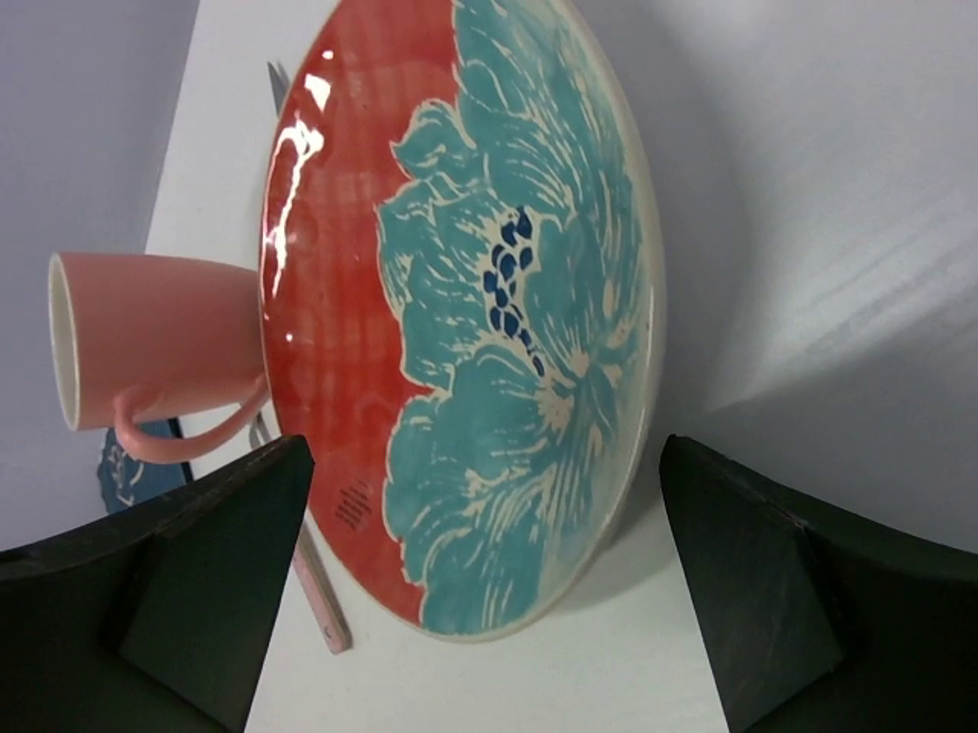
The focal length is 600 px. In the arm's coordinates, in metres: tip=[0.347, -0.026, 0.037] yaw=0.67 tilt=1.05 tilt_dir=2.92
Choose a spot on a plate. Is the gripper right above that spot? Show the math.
Plate: at (489, 306)
Where the gripper would land: (545, 433)
Error right in the picture: about -0.027 m
Error up in the picture: about 0.034 m
Picture right, in the arm's axes = (cos(yaw), sin(yaw)) = (cos(0.67), sin(0.67)) = (0.784, 0.621)
Picture up, in the arm's axes = (-sin(yaw), cos(yaw)) = (-0.621, 0.784)
Move = error right * picture right + error up * picture up = -0.027 * (0.784, 0.621) + 0.034 * (-0.621, 0.784) = (-0.042, 0.010) m
Target = tip + move = (0.347, -0.026) + (-0.042, 0.010) = (0.305, -0.016) m
Length of the move = sqrt((-0.042)^2 + 0.010^2) = 0.043 m
Lined up (within 0.02 m)? 0.043 >= 0.02, so no
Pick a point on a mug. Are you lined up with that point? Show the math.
Mug: at (145, 344)
Where the gripper would land: (545, 433)
Error right in the picture: about -0.181 m
Error up in the picture: about 0.018 m
Picture right, in the arm's axes = (cos(yaw), sin(yaw)) = (cos(0.67), sin(0.67)) = (0.784, 0.621)
Picture up, in the arm's axes = (-sin(yaw), cos(yaw)) = (-0.621, 0.784)
Move = error right * picture right + error up * picture up = -0.181 * (0.784, 0.621) + 0.018 * (-0.621, 0.784) = (-0.153, -0.098) m
Target = tip + move = (0.347, -0.026) + (-0.153, -0.098) = (0.194, -0.124) m
Length of the move = sqrt((-0.153)^2 + (-0.098)^2) = 0.182 m
Lined up (within 0.02 m)? 0.182 >= 0.02, so no
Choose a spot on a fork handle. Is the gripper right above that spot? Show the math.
Fork handle: at (324, 597)
Where the gripper would land: (545, 433)
Error right in the picture: about -0.167 m
Error up in the picture: about -0.118 m
Picture right, in the arm's axes = (cos(yaw), sin(yaw)) = (cos(0.67), sin(0.67)) = (0.784, 0.621)
Picture up, in the arm's axes = (-sin(yaw), cos(yaw)) = (-0.621, 0.784)
Move = error right * picture right + error up * picture up = -0.167 * (0.784, 0.621) + (-0.118) * (-0.621, 0.784) = (-0.058, -0.196) m
Target = tip + move = (0.347, -0.026) + (-0.058, -0.196) = (0.289, -0.222) m
Length of the move = sqrt((-0.058)^2 + (-0.196)^2) = 0.204 m
Lined up (within 0.02 m)? 0.204 >= 0.02, so no
